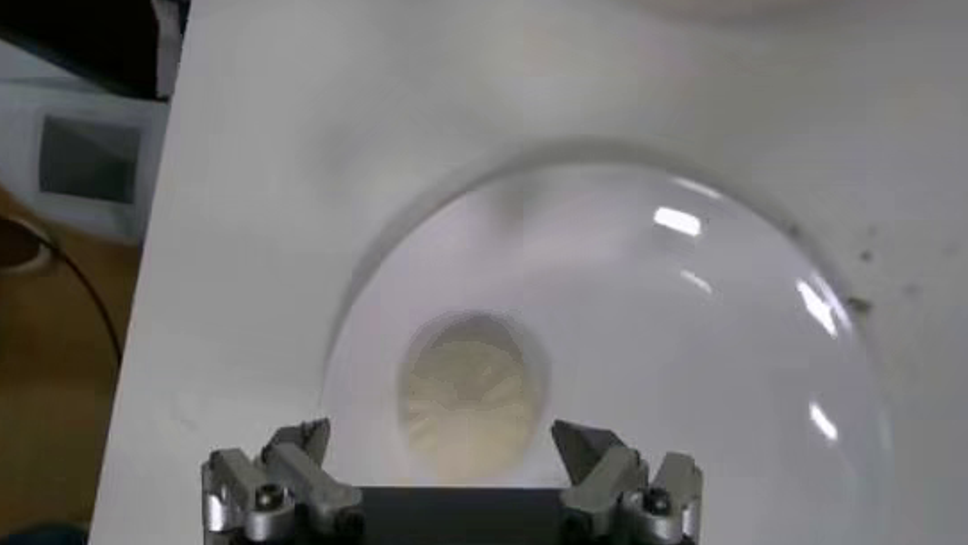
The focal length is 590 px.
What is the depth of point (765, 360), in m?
0.340
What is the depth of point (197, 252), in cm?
37.8
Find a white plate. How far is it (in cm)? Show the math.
Pixel: (681, 313)
Edge pixels: (374, 274), (890, 474)
Apparent span = sqrt((890 - 374)^2 + (474 - 274)^2) = 553 px
Physical span ≈ 31.3 cm
Depth = focal length * physical span / apparent span = 590 * 31.3 / 553 = 33.4 cm
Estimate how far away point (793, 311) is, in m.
0.335
